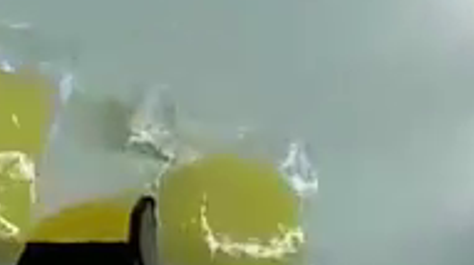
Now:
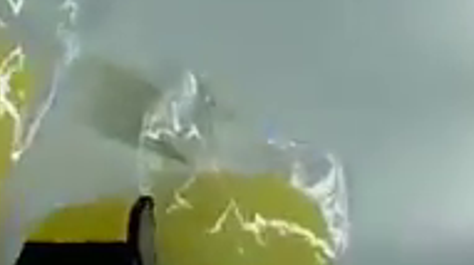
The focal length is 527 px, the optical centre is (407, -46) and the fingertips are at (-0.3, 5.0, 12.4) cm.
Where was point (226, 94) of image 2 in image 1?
[188, 101]
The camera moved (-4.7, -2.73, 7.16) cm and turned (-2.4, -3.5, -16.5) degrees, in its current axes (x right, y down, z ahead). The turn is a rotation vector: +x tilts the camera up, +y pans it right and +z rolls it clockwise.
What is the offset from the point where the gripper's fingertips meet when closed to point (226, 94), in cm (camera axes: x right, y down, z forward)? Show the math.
In image 1: (188, 101)
Lens distortion: large, but it mostly cancels out here
Without the rotation = (188, 101) rotated by (2.4, 3.5, 16.5) degrees = (198, 13)
Shift in y = 13 - 94 = -81 px
Pixels from centre = 13 - (-46) = 59 px
Depth = (focal length * move down - pixels from centre * move ahead) / shift = (527 * (-2.73) - 59 * 7.16) / (-81) = (-1438.71 - 422.44) / (-81) = -1861.15 / (-81) = 23.0 cm
Right of the camera ≈ -8.5 cm
Down from the camera ≈ 6.6 cm
Offset = (right, down, depth) - fingertips = (-8.5, 6.6, 23.0) - (-0.3, 5.0, 12.4) = (-8.2, 1.6, 10.6) cm
Between the fingers? no
